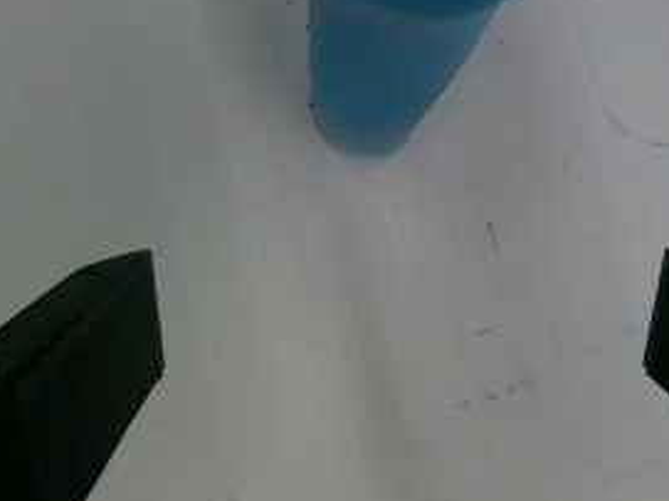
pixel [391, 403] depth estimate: 22.5 cm.
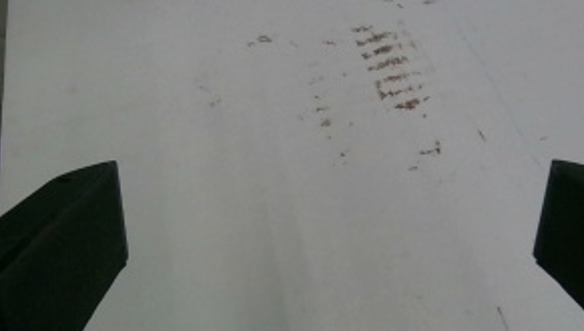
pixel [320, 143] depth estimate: 25.6 cm.
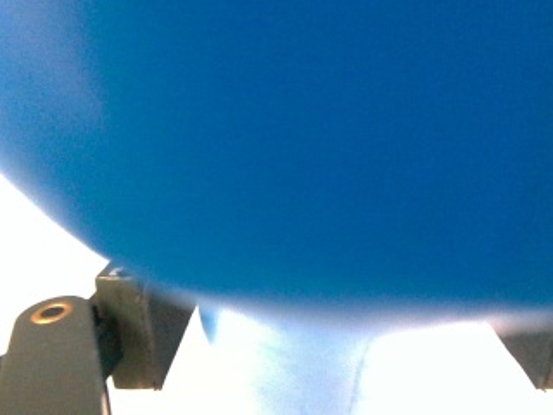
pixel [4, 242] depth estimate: 20.0 cm.
